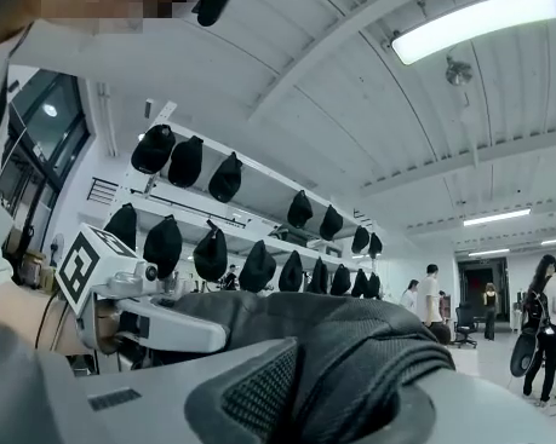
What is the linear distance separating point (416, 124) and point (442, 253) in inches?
143.52

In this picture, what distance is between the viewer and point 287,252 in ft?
3.611

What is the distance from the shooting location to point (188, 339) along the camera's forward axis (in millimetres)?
125

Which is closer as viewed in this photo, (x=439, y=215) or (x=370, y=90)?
(x=370, y=90)

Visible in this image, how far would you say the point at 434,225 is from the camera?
3.107 meters

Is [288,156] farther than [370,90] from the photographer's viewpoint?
Yes

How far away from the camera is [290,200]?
4.547ft

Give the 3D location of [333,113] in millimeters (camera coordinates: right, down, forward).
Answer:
(522, -1141, 1723)

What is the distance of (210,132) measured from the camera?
89.00 inches

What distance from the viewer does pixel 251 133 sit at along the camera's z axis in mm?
2200

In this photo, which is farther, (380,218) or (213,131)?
(380,218)

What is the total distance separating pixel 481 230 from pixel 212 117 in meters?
5.594

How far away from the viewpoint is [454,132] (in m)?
1.353

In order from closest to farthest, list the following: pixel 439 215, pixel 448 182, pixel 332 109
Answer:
pixel 332 109 < pixel 448 182 < pixel 439 215

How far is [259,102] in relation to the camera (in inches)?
64.94

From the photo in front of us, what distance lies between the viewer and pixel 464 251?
120.15 inches

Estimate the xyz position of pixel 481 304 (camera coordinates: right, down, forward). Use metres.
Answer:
(5.009, 1.918, 2.498)

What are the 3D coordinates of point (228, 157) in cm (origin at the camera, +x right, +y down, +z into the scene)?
(-26.2, -33.4, 96.2)

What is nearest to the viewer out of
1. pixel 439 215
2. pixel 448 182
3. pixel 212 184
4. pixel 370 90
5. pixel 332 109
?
pixel 212 184

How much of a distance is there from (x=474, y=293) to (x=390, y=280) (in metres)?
2.421

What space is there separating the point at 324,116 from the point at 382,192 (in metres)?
1.433

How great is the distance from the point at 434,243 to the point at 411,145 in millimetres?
3247

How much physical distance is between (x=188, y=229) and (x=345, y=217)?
113.3 cm
